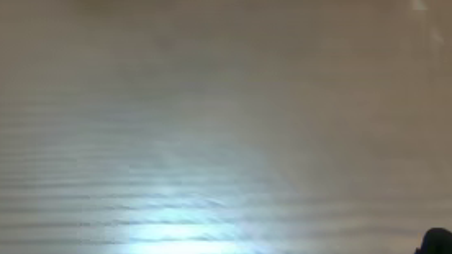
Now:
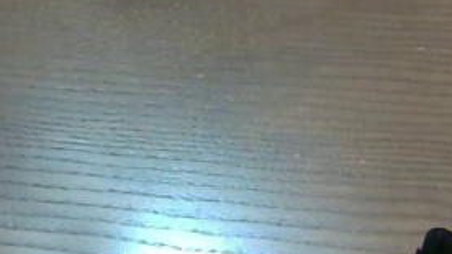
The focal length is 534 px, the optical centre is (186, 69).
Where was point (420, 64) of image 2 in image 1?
[328, 55]
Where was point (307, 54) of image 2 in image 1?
[208, 59]
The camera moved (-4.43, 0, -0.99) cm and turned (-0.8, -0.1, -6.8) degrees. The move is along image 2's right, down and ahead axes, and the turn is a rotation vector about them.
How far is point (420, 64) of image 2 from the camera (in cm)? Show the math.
Same point in image 1: (328, 55)
Lens distortion: small
With the camera's turn undone = (328, 55) rotated by (0.8, 0.1, 6.8) degrees = (330, 65)
Parallax in x = 330 - 420 = -90 px
Pixels from centre = 330 - 186 = 144 px
Depth = (focal length * move right - pixels from centre * move ahead) / parallax = (534 * (-4.43) - 144 * (-0.99)) / (-90) = (-2365.62 - (-142.56)) / (-90) = -2223.06 / (-90) = 24.7 cm
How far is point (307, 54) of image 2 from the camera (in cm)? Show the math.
Same point in image 1: (208, 59)
Lens distortion: small
With the camera's turn undone = (208, 59) rotated by (0.8, 0.1, 6.8) degrees = (210, 54)
Parallax in x = 210 - 307 = -97 px
Pixels from centre = 210 - 186 = 24 px
Depth = (focal length * move right - pixels from centre * move ahead) / parallax = (534 * (-4.43) - 24 * (-0.99)) / (-97) = (-2365.62 - (-23.76)) / (-97) = -2341.86 / (-97) = 24.1 cm
